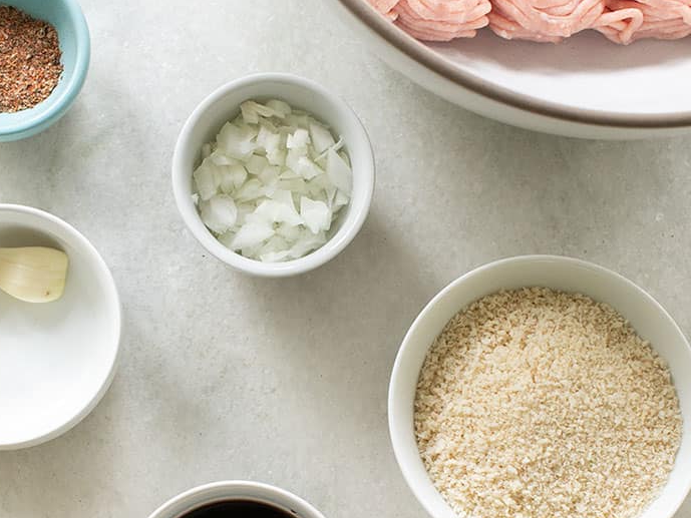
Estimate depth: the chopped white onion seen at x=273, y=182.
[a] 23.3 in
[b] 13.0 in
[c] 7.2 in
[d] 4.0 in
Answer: a
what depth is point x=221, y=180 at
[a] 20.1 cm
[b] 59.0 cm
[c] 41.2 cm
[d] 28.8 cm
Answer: b
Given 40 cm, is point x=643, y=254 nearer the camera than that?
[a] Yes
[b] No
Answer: b
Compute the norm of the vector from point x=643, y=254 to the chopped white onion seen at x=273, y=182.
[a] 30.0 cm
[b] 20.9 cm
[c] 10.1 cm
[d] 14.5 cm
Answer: d
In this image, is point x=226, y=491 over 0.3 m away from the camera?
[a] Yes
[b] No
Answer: a
